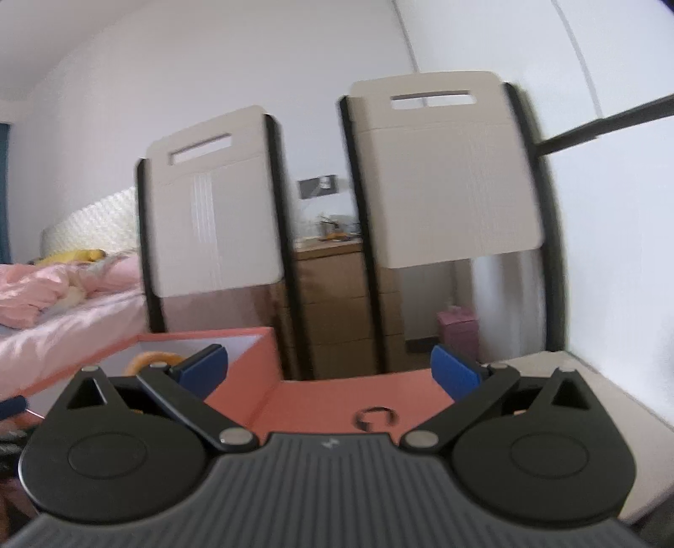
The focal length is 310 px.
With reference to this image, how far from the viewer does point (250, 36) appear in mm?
1300

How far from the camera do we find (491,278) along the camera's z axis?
33.99 inches

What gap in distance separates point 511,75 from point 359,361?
0.939 m

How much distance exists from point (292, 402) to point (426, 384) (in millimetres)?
181

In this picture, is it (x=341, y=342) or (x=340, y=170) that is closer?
(x=341, y=342)

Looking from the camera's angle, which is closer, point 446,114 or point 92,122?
point 446,114

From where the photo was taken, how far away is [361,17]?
3.955ft

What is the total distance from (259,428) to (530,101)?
68.3 cm

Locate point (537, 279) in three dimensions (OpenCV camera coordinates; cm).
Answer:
(44.0, 1.5, 55.3)

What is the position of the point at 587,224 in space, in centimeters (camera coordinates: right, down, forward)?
(38.5, -7.1, 34.2)

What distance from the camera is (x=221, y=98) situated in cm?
136.9

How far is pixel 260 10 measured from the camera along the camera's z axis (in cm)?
126.7

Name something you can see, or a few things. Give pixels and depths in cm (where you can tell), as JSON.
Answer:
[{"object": "box", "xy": [236, 342]}, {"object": "pink carton", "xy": [456, 326], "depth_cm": 106.2}, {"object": "lid", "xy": [358, 392], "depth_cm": 40.1}]

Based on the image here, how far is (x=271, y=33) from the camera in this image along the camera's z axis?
4.215 feet

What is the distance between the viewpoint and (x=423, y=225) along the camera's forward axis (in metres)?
0.476

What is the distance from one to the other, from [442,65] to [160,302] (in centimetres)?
111.3

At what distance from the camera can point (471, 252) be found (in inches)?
18.27

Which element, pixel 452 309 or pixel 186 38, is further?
pixel 186 38
